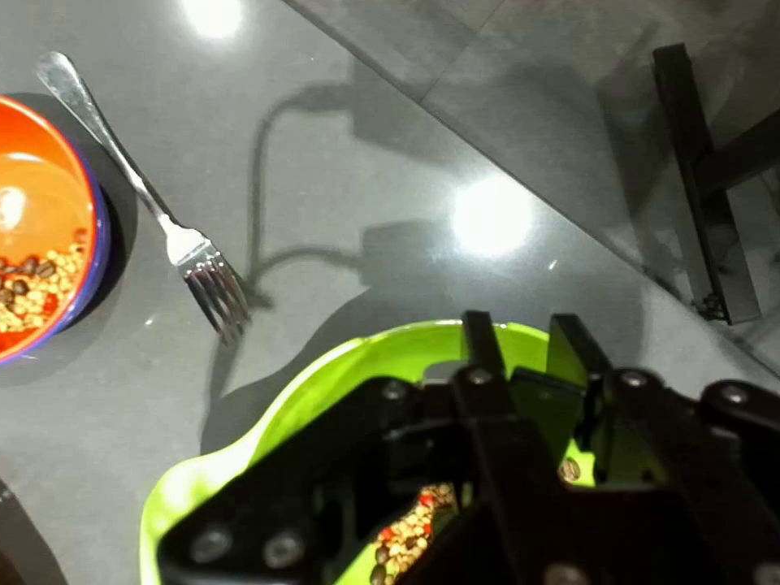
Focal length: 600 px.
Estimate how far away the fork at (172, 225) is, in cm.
36.1
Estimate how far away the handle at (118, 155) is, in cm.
37.0
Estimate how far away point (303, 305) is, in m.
0.343
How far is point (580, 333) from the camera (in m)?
0.155
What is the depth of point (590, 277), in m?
0.342
